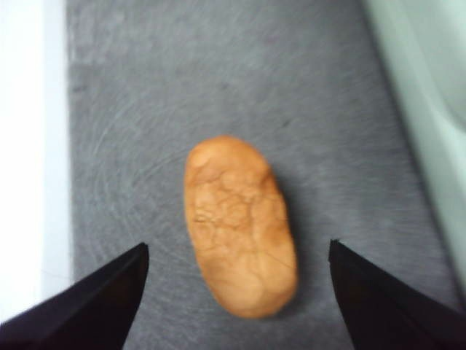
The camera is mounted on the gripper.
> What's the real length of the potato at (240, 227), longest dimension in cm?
Approximately 9.1 centimeters
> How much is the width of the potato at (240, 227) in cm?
Approximately 4.8 centimeters
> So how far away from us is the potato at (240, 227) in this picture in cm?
Approximately 15.5 centimeters
